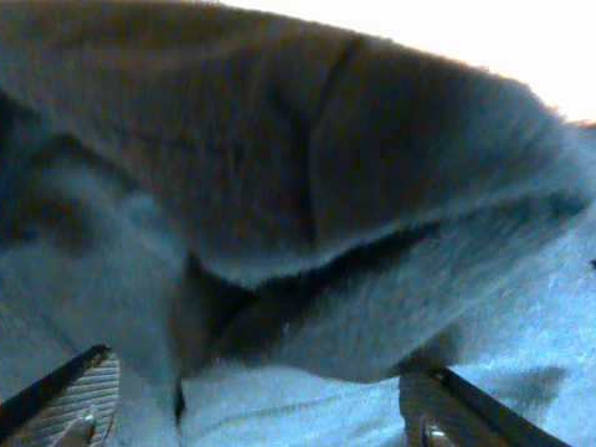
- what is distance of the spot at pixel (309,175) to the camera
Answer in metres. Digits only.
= 0.092
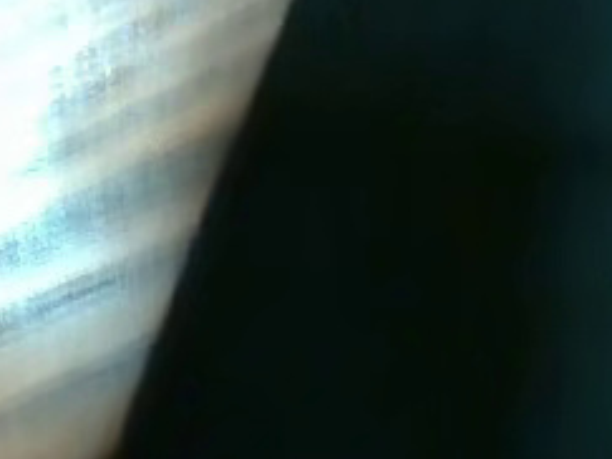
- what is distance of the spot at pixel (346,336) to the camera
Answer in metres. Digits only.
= 0.101
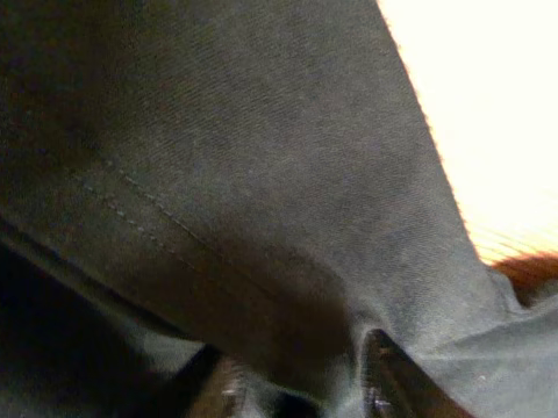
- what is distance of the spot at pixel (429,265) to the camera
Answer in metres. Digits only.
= 0.128
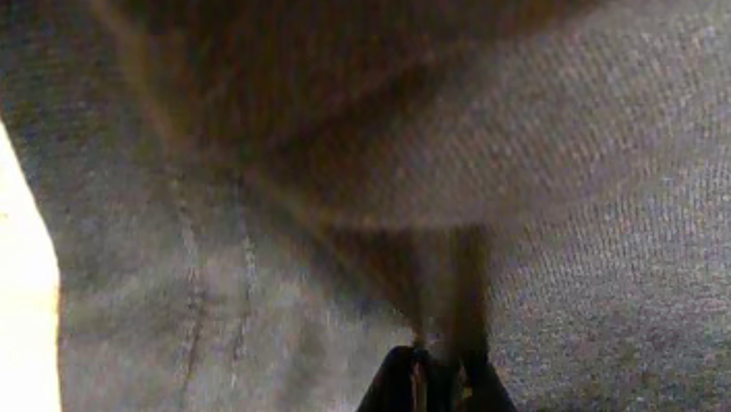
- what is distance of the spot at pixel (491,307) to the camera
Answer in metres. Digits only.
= 0.105
